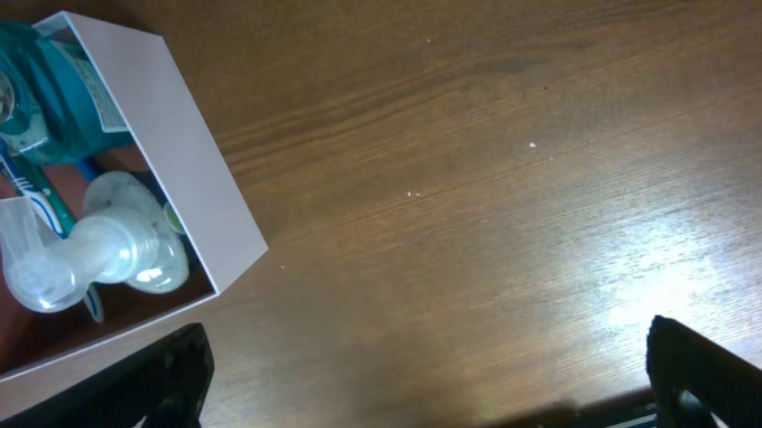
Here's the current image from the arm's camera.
Moving straight along its axis, the tool tip reaches the level of the teal bottle after 14.9 centimeters.
The horizontal and vertical correction to target the teal bottle is 19.2 centimeters to the left and 1.1 centimeters up.
